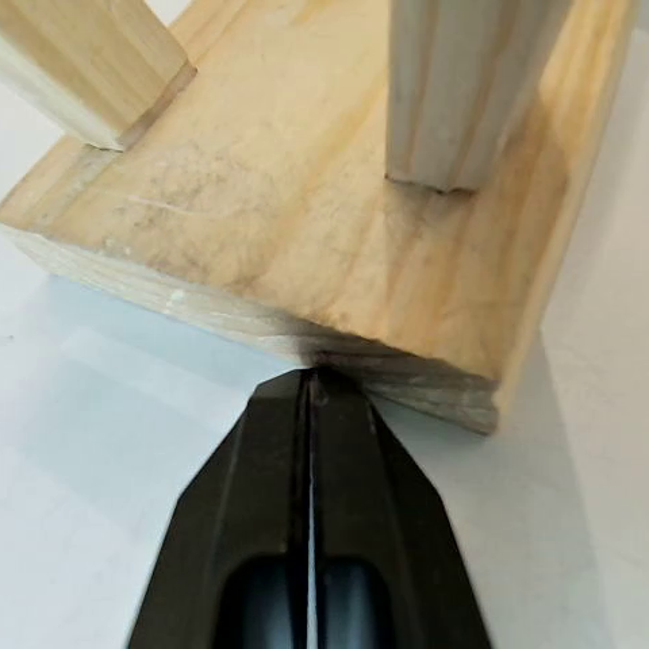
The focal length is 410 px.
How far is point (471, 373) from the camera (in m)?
0.07
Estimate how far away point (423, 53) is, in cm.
5.7
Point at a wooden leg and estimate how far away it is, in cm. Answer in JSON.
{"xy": [468, 60], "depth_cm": 5.7}
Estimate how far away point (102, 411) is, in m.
0.11
